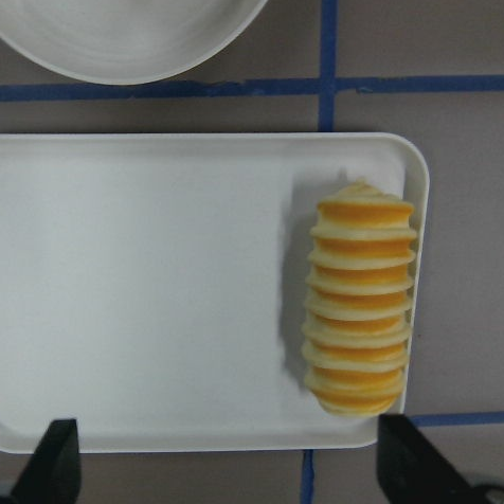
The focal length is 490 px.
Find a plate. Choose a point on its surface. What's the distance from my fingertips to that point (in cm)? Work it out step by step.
Where the fingertips would meet: pixel (224, 427), depth ≈ 16.0 cm
Plate: pixel (130, 268), depth ≈ 33.6 cm
Forward = object depth - fingertip depth = 33.6 - 16.0 = 17.6 cm
Right of the fingertips ≈ -5.1 cm
Down from the fingertips ≈ -4.5 cm
Distance = √(forward² + right² + down²) = √(17.6² + (-5.1)² + (-4.5)²) = 18.9 cm
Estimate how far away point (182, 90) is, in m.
0.311
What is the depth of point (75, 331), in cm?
34.6
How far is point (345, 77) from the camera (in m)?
0.311
